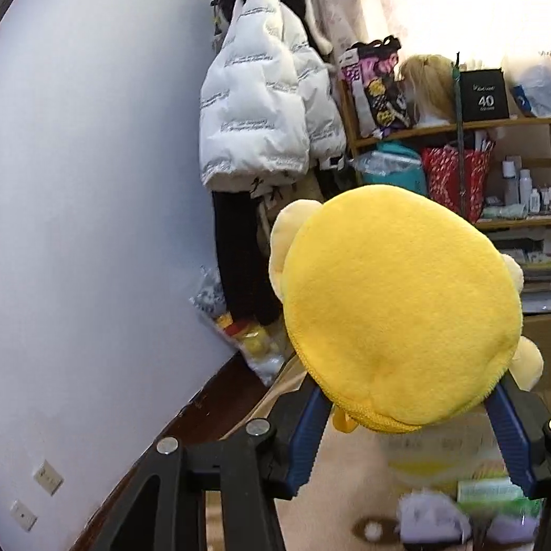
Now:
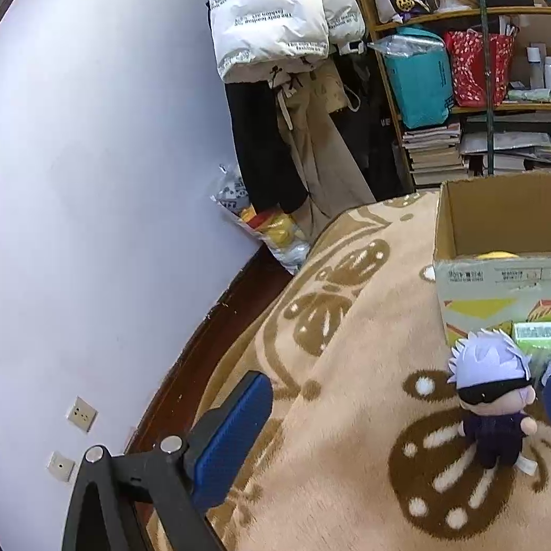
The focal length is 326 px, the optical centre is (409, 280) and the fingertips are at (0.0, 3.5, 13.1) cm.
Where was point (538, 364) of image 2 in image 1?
[482, 518]
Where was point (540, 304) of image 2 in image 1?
[484, 464]
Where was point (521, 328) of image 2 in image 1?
[465, 487]
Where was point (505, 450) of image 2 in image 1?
out of view
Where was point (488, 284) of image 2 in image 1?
[427, 451]
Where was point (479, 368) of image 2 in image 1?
[418, 527]
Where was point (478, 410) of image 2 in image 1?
out of view
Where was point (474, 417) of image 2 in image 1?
out of view
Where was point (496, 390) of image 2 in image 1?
[434, 546]
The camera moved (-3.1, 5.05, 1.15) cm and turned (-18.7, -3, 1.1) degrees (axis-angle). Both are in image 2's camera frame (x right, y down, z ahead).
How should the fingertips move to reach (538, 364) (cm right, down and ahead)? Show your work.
Same point in image 1: (482, 518)
Lens distortion: too large to triangulate
Depth: about 25.2 cm
Right of the camera: about 10.8 cm
Down from the camera: about 7.1 cm
From the fingertips = (right, down, depth) - fingertips = (10.8, 7.1, 25.2) - (0.0, 3.5, 13.1) = (10.8, 3.6, 12.1) cm
Between the fingers? no
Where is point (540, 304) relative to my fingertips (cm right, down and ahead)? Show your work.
Same point in image 1: (484, 464)
Lens distortion: large, but it mostly cancels out here
Corrected for the turn = (484, 464) rotated by (18.7, 3, -1.1) degrees = (495, 342)
Parallax in x = 495 - 540 = -45 px
Pixels from centre = 495 - 409 = 86 px
Depth = (focal length * move right - pixels from centre * move ahead) / parallax = (326 * (-3.1) - 86 * 1.15) / (-45) = (-1010.6 - 98.9) / (-45) = -1109.5 / (-45) = 24.7 cm
Right of the camera: about 10.6 cm
Down from the camera: about 2.0 cm
From the fingertips = (right, down, depth) - fingertips = (10.6, 2.0, 24.7) - (0.0, 3.5, 13.1) = (10.6, -1.5, 11.6) cm
Between the fingers? no
